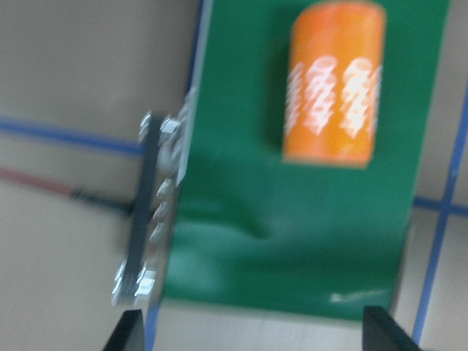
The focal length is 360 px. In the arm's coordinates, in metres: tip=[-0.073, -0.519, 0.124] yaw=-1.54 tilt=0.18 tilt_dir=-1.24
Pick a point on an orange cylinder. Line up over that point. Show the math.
Orange cylinder: pixel (338, 35)
Where the gripper would land: (226, 275)
Error right in the image ≈ 0.062 m
Error up in the image ≈ 0.138 m
Image right, in the arm's axes = (cos(yaw), sin(yaw)) = (cos(-1.54), sin(-1.54)) = (0.031, -1.000)
Image up, in the arm's axes = (-sin(yaw), cos(yaw)) = (1.000, 0.031)
Move = error right × image right + error up × image up = 0.062 × (0.031, -1.000) + 0.138 × (1.000, 0.031) = (0.140, -0.058) m
Goal = tip + move = (-0.073, -0.519) + (0.140, -0.058) = (0.067, -0.577) m
Distance to move = √(0.140² + (-0.058)²) = 0.152 m
Lined up before the move (within 0.02 m)? 0.152 ≥ 0.02, so no
